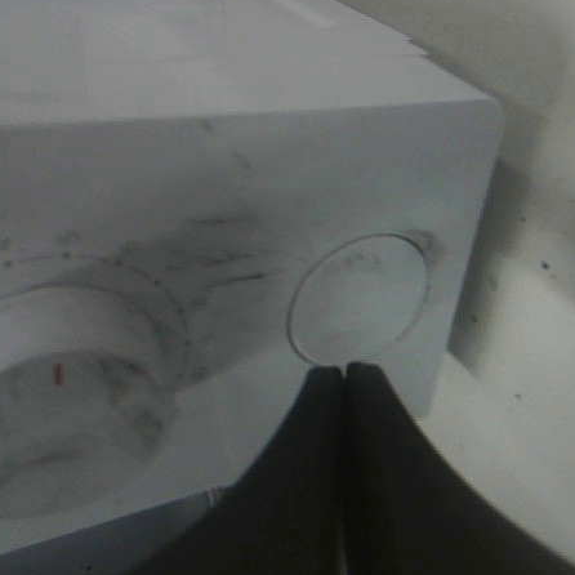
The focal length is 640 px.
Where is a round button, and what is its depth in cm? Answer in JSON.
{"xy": [359, 299], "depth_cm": 14.2}
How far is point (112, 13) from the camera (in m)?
0.152
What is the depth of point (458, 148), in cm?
13.4
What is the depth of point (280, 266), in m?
0.127
